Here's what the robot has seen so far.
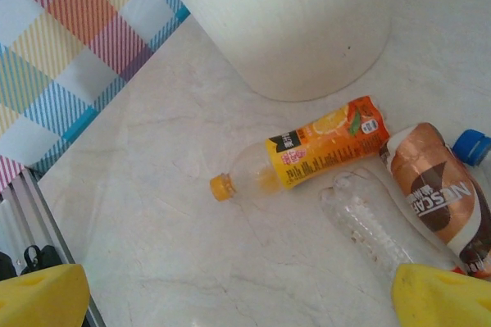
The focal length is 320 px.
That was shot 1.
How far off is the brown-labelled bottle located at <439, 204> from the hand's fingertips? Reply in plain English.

The separation between the fingertips and the brown-labelled bottle located at <439, 204> measures 243 mm.

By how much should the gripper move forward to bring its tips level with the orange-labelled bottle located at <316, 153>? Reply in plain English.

Moving straight along its axis, the tool tip reaches the level of the orange-labelled bottle located at <316, 153> after 237 mm.

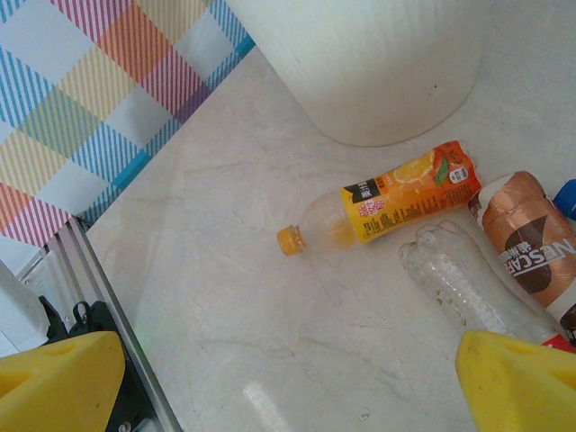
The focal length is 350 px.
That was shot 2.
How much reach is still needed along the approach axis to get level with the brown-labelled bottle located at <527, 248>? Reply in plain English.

Only counting the approach direction, the brown-labelled bottle located at <527, 248> is forward of the fingertip plane by 162 mm.

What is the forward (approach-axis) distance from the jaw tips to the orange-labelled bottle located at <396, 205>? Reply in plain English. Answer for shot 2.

The remaining forward travel before the fingers are even with the orange-labelled bottle located at <396, 205> is 235 mm.

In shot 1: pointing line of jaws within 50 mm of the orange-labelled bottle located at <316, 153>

No

